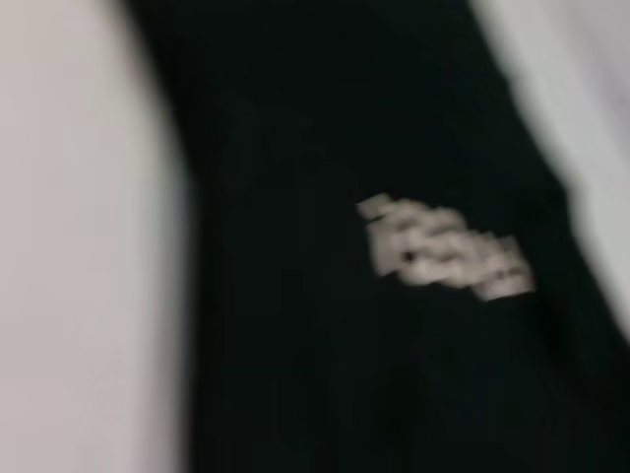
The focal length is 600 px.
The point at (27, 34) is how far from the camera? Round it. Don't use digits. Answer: twenty-three centimetres
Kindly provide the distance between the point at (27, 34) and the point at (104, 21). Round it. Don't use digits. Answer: four centimetres
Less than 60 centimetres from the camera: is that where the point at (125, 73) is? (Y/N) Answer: Y
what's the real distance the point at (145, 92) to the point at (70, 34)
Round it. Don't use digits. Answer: three centimetres
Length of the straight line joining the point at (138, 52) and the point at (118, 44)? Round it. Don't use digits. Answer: one centimetre
